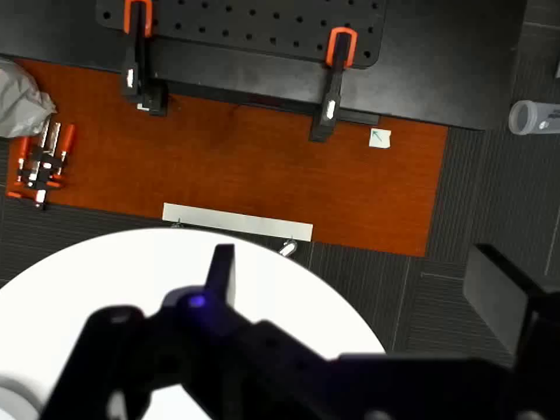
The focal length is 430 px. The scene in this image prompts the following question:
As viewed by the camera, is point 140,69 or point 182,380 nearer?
point 182,380

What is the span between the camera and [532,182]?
50.88 inches

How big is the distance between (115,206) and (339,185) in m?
0.653

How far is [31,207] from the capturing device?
1.248 metres

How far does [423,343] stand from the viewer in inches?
52.51

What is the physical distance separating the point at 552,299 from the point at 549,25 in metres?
1.438

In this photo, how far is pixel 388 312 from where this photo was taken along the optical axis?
1320 millimetres

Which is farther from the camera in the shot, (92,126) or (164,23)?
(92,126)

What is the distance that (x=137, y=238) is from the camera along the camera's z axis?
1.634 ft

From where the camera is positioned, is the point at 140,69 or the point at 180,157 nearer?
the point at 140,69

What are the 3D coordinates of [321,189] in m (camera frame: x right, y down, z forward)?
(0.119, -0.060, 1.250)

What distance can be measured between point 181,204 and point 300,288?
31.23 inches

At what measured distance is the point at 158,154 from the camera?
1.219 metres

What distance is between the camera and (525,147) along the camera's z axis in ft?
4.201

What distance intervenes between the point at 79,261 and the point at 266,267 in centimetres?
22.0

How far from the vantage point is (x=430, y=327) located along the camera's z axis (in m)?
1.329

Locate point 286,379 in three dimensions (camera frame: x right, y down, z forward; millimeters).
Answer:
(1, 32, 81)

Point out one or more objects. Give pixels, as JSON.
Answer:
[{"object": "clear tube", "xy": [552, 118]}]
